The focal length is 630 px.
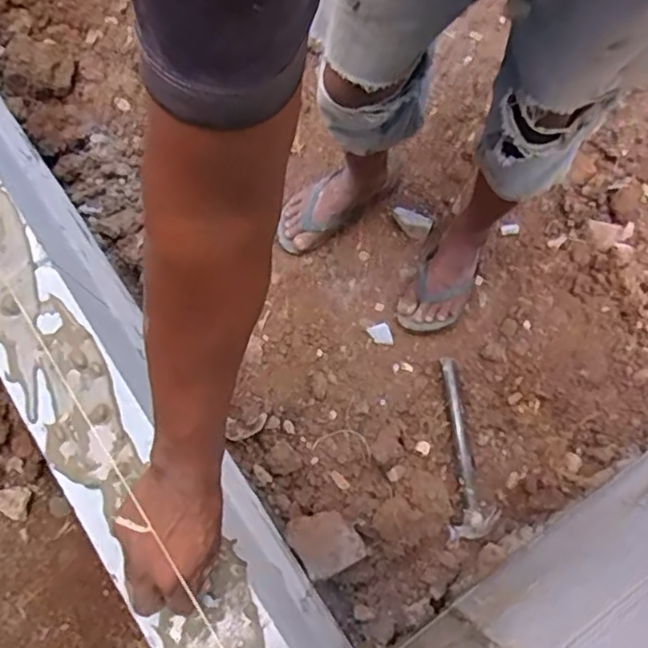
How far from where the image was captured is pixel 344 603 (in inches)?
42.13

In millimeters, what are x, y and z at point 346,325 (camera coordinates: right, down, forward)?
(43, 2, 1176)

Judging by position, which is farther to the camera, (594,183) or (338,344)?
(594,183)

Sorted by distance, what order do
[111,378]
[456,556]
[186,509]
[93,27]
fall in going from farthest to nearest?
1. [93,27]
2. [456,556]
3. [111,378]
4. [186,509]

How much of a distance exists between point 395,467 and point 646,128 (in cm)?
89.7

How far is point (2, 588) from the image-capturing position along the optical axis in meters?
1.035

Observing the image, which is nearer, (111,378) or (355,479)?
(111,378)

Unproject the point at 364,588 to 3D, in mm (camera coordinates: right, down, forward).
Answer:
(70, 459, 1091)

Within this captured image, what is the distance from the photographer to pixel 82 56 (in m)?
1.307

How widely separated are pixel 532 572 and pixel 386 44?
739 millimetres

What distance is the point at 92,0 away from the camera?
52.81 inches

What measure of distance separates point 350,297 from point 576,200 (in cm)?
50.2

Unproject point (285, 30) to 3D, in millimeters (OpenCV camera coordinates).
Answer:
(-18, -133, 284)

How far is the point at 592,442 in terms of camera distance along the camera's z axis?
1.143 meters

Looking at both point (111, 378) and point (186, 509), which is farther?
point (111, 378)

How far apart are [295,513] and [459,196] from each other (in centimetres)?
67.4

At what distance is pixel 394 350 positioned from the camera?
1144 millimetres

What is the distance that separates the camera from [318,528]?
41.64 inches

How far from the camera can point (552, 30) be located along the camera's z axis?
0.658 meters

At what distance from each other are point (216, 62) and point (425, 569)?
0.989m

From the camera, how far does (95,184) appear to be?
124.7 centimetres

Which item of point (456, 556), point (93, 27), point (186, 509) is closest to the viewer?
point (186, 509)

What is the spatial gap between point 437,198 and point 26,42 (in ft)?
2.899
